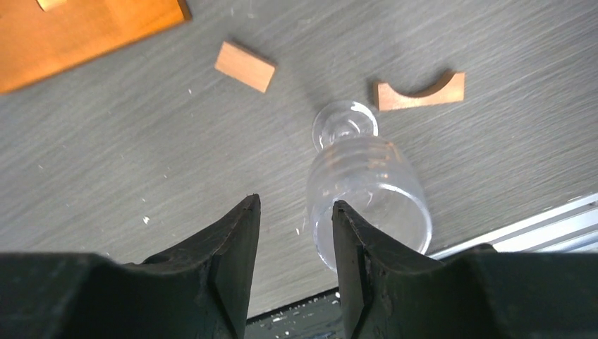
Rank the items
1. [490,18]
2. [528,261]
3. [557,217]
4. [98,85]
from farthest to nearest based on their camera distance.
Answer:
1. [557,217]
2. [98,85]
3. [490,18]
4. [528,261]

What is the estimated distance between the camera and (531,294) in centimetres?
3.2

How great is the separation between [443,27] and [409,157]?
12.4cm

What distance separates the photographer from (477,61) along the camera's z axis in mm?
280

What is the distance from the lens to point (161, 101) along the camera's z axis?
311 mm

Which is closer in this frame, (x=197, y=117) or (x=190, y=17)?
(x=190, y=17)

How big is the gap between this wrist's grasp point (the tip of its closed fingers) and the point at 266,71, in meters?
0.161

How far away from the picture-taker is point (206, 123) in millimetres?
318

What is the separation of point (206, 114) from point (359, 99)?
0.512 ft

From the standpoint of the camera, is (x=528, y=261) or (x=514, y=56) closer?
(x=528, y=261)

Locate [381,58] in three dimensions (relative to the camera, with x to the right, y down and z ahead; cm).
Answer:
(7.5, -10.5, 28.4)

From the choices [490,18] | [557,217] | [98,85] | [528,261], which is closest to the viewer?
[528,261]

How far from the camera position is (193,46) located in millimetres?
289

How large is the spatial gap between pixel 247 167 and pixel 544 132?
30.6cm

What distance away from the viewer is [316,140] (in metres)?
0.318

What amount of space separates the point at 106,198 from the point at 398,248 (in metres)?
0.379

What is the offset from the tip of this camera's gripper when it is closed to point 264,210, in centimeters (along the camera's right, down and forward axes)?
(-3.9, 2.9, 20.4)

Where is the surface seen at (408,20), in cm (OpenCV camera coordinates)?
(9.6, -13.4, 27.0)

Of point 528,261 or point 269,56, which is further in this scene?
point 269,56

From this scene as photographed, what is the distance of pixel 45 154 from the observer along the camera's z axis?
1.124ft

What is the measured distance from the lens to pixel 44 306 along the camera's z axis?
31mm

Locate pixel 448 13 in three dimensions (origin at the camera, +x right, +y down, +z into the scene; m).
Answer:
(0.131, -0.138, 0.266)

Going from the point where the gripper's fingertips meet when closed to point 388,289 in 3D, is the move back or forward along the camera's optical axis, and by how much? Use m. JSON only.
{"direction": "back", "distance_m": 0.093}

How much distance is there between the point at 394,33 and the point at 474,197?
19.5cm

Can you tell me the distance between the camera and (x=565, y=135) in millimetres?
301

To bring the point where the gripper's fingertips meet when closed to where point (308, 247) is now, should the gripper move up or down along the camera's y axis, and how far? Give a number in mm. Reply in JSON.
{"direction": "down", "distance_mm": 77}

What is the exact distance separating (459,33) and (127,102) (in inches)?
12.99
